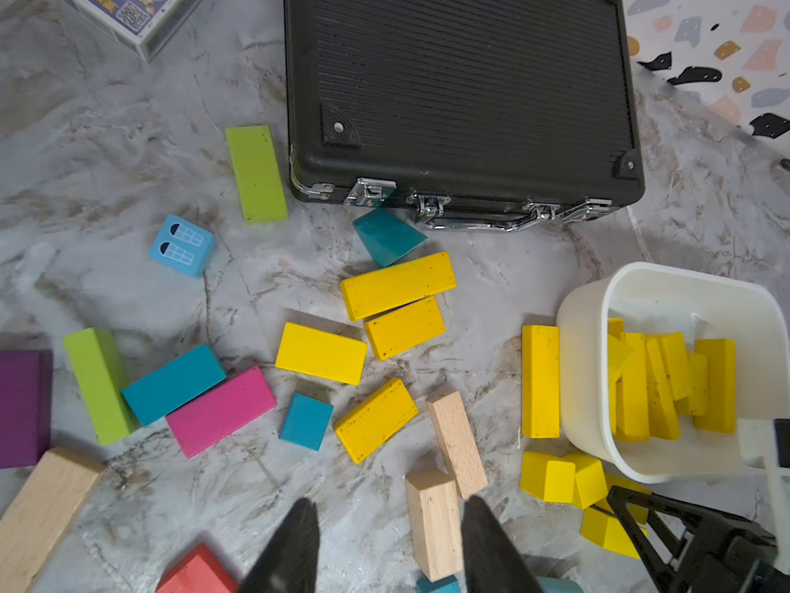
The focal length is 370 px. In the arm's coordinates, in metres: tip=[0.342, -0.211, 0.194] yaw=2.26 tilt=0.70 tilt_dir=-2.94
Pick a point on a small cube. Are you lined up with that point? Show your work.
Small cube: at (185, 244)
Spot straight below the gripper: (303, 419)
Error right in the picture ≈ -0.077 m
Error up in the picture ≈ 0.105 m
Picture right, in the arm's axes = (cos(yaw), sin(yaw)) = (cos(2.26), sin(2.26)) = (-0.636, 0.772)
Picture up, in the arm's axes = (-sin(yaw), cos(yaw)) = (-0.772, -0.636)
Move = error right * picture right + error up * picture up = -0.077 * (-0.636, 0.772) + 0.105 * (-0.772, -0.636) = (-0.032, -0.126) m
New position = tip + move = (0.342, -0.211) + (-0.032, -0.126) = (0.310, -0.337) m
Distance to move = sqrt((-0.032)^2 + (-0.126)^2) = 0.130 m
Lined up (within 0.02 m)? 0.130 >= 0.02, so no
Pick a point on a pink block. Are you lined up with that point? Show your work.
Pink block: at (229, 406)
Spot straight below the gripper: (303, 419)
Error right in the picture ≈ -0.046 m
Error up in the picture ≈ 0.010 m
Picture right, in the arm's axes = (cos(yaw), sin(yaw)) = (cos(2.26), sin(2.26)) = (-0.636, 0.772)
Picture up, in the arm's axes = (-sin(yaw), cos(yaw)) = (-0.772, -0.636)
Move = error right * picture right + error up * picture up = -0.046 * (-0.636, 0.772) + 0.010 * (-0.772, -0.636) = (0.022, -0.042) m
New position = tip + move = (0.342, -0.211) + (0.022, -0.042) = (0.364, -0.253) m
Distance to move = sqrt(0.022^2 + (-0.042)^2) = 0.047 m
Lined up (within 0.02 m)? 0.047 >= 0.02, so no
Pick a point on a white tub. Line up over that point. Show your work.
White tub: at (662, 299)
Spot straight below the gripper: (303, 419)
Error right in the picture ≈ 0.367 m
Error up in the picture ≈ 0.094 m
Picture right, in the arm's axes = (cos(yaw), sin(yaw)) = (cos(2.26), sin(2.26)) = (-0.636, 0.772)
Picture up, in the arm's axes = (-sin(yaw), cos(yaw)) = (-0.772, -0.636)
Move = error right * picture right + error up * picture up = 0.367 * (-0.636, 0.772) + 0.094 * (-0.772, -0.636) = (-0.306, 0.224) m
New position = tip + move = (0.342, -0.211) + (-0.306, 0.224) = (0.036, 0.013) m
Distance to move = sqrt((-0.306)^2 + 0.224^2) = 0.379 m
Lined up before moving (within 0.02 m)? 0.379 >= 0.02, so no
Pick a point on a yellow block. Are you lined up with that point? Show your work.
Yellow block: at (382, 290)
Spot straight below the gripper: (303, 419)
Error right in the picture ≈ 0.056 m
Error up in the picture ≈ 0.085 m
Picture right, in the arm's axes = (cos(yaw), sin(yaw)) = (cos(2.26), sin(2.26)) = (-0.636, 0.772)
Picture up, in the arm's axes = (-sin(yaw), cos(yaw)) = (-0.772, -0.636)
Move = error right * picture right + error up * picture up = 0.056 * (-0.636, 0.772) + 0.085 * (-0.772, -0.636) = (-0.101, -0.011) m
New position = tip + move = (0.342, -0.211) + (-0.101, -0.011) = (0.241, -0.222) m
Distance to move = sqrt((-0.101)^2 + (-0.011)^2) = 0.102 m
Lined up (within 0.02 m)? 0.102 >= 0.02, so no
